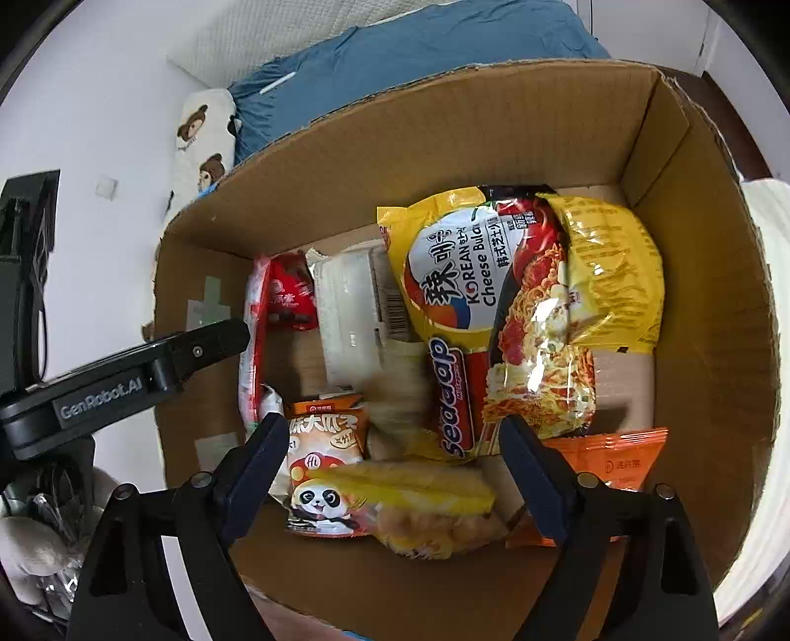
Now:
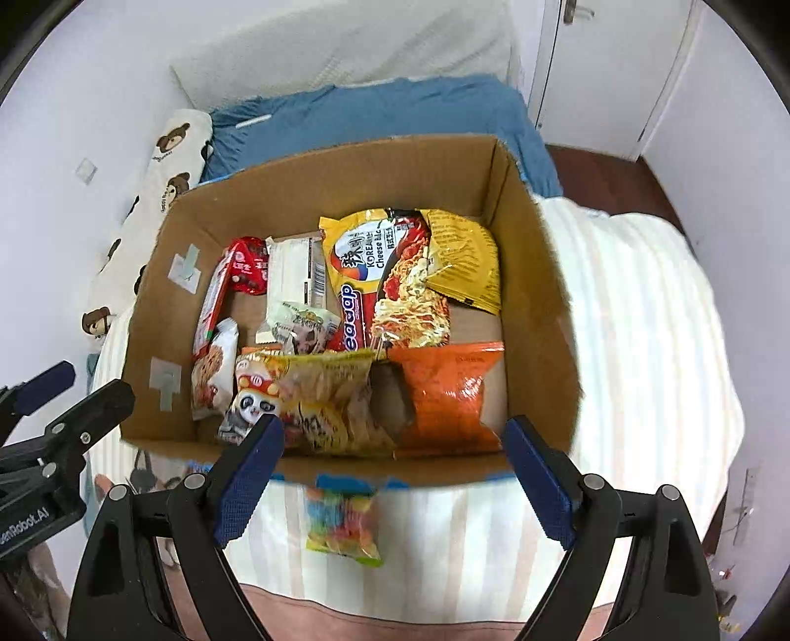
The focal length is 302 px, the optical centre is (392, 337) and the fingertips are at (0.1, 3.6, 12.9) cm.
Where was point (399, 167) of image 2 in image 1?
[492, 119]
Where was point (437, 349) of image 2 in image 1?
[579, 442]
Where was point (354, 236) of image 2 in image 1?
[438, 240]
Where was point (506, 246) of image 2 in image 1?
[677, 255]
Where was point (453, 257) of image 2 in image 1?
[612, 293]
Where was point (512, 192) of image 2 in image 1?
[696, 165]
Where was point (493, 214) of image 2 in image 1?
[645, 192]
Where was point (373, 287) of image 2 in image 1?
[480, 343]
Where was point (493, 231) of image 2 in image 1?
[648, 223]
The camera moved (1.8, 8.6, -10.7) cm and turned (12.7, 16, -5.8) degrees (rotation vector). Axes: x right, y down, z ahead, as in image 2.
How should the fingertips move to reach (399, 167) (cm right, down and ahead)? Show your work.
In image 1: (492, 119)
Lens distortion: large, but it mostly cancels out here
Without the rotation = (492, 119) rotated by (-12.7, -16, 5.8) degrees = (413, 222)
Parallax in y = 222 - 167 = 55 px
Pixels from centre = 222 - 337 = -115 px
Depth = (focal length * move down - pixels from centre * move ahead) / parallax = (302 * 8.6 - (-115) * (-10.7)) / 55 = (2597.2 - 1230.5) / 55 = 1366.7 / 55 = 24.8 cm
Right of the camera ~ 0.6 cm
Down from the camera ~ -15.7 cm
Offset = (right, down, depth) - fingertips = (0.6, -15.7, 24.8) - (0.1, 3.6, 12.9) = (0.5, -19.3, 11.9) cm
Between the fingers? no
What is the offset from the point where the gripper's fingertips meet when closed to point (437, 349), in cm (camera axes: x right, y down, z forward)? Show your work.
In image 1: (579, 442)
Lens distortion: too large to triangulate
Depth ~ 24.2 cm
Right of the camera = (x - centre x) * depth / focal length = (437 - 392) * 24.2 / 302 = 3.6 cm
Down from the camera = (y - centre y) * depth / focal length = (349 - 337) * 24.2 / 302 = 1.0 cm
Offset = (right, down, depth) - fingertips = (3.6, 1.0, 24.2) - (0.1, 3.6, 12.9) = (3.5, -2.6, 11.3) cm
Between the fingers? no
